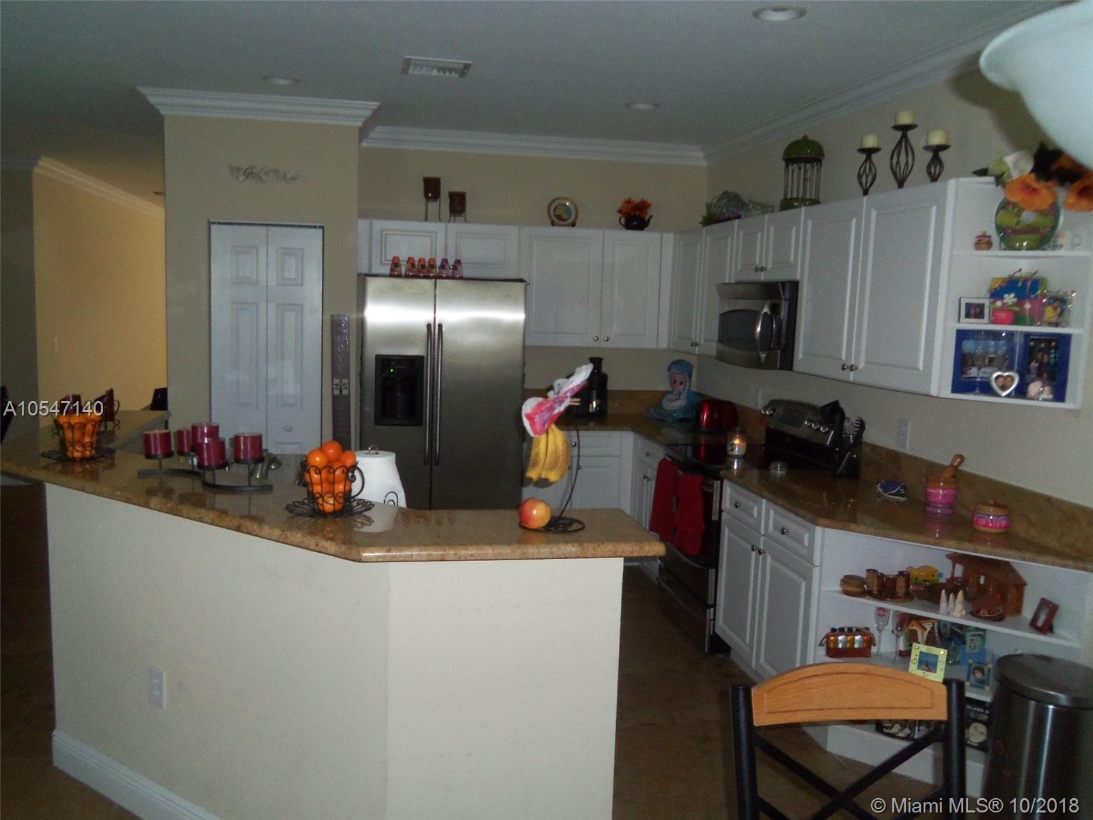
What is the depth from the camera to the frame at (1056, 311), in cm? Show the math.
Edge pixels: (1057, 291), (1057, 327)
True size parallel to the image plane ≈ 11.7 cm
Apparent size = 327 - 291 = 36 px
Focal length ≈ 880 px
Distance from the camera = focal length · true size / apparent size = 880 · 11.7 / 36 = 286.0 cm
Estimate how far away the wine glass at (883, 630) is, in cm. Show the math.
Edge pixels: (881, 606), (884, 654)
True size parallel to the image plane ≈ 18.0 cm
Apparent size = √((884 - 881)² + (654 - 606)²) = 48 px
Distance from the camera = focal length · true size / apparent size = 880 · 18.0 / 48 = 330.0 cm
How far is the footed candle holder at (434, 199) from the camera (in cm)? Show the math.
Edge pixels: (428, 176), (429, 220)
True size parallel to the image plane ≈ 28.0 cm
Apparent size = √((429 - 428)² + (220 - 176)²) = 44 px
Distance from the camera = focal length · true size / apparent size = 880 · 28.0 / 44 = 560.0 cm
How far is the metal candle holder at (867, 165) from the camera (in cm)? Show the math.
Edge pixels: (873, 134), (863, 196)
True size parallel to the image plane ≈ 26.7 cm
Apparent size = √((873 - 863)² + (196 - 134)²) = 63 px
Distance from the camera = focal length · true size / apparent size = 880 · 26.7 / 63 = 373.0 cm
